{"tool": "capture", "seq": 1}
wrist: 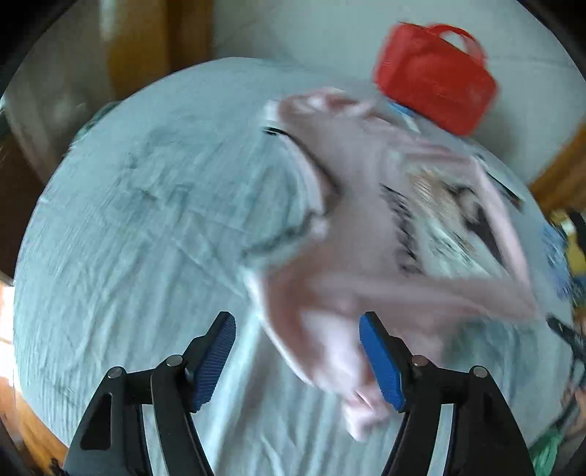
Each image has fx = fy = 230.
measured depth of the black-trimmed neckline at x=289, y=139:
26.8 centimetres
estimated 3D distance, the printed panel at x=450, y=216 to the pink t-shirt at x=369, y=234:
16.4 centimetres
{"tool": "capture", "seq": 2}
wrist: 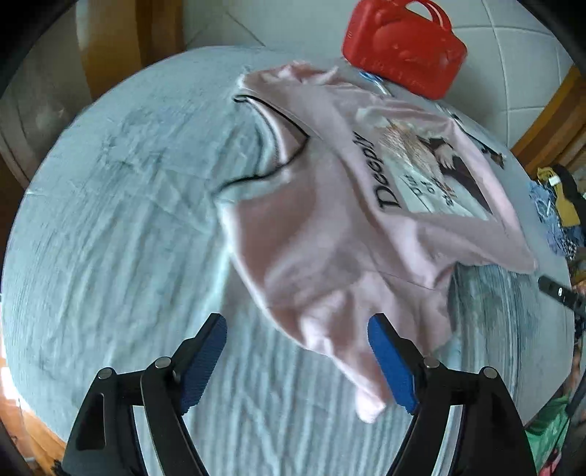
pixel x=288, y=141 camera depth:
23.1 centimetres
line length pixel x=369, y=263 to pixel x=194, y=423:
19.2 centimetres
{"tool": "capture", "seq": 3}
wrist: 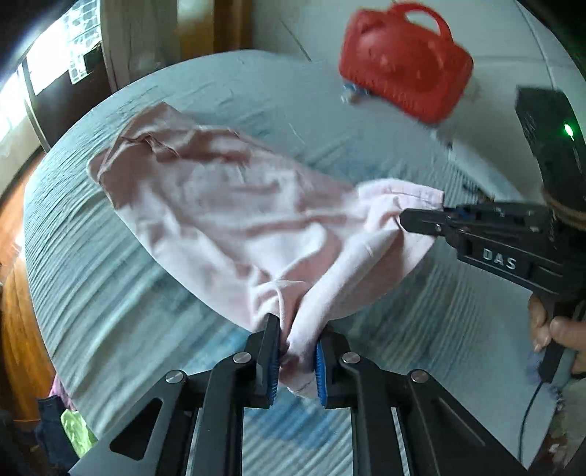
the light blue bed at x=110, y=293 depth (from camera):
17.5 centimetres
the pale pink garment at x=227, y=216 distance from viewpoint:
21.5 centimetres
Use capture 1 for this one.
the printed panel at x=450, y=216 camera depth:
27.4 centimetres
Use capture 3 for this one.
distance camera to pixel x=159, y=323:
17.2 centimetres
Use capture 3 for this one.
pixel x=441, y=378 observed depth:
16.8 centimetres
